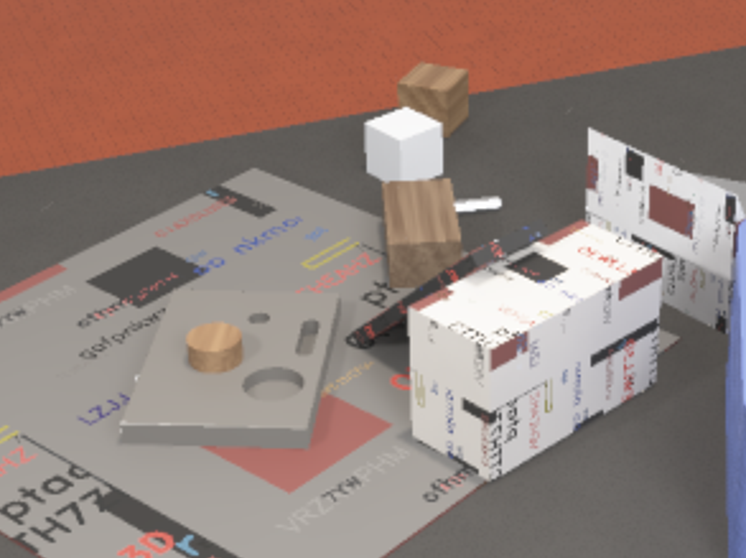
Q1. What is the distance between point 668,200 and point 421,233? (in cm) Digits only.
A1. 13

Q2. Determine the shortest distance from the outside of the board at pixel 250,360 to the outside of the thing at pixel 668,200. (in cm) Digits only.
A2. 13

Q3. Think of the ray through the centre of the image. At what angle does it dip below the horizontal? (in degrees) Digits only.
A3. 30

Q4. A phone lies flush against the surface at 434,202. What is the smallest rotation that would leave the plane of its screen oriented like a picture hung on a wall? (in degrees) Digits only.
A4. 90

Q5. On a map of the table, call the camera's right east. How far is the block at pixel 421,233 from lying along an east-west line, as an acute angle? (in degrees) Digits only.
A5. 88

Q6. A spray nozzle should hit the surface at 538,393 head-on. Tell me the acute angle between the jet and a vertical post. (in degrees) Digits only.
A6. 90

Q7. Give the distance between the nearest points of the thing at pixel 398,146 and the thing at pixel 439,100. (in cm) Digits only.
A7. 3

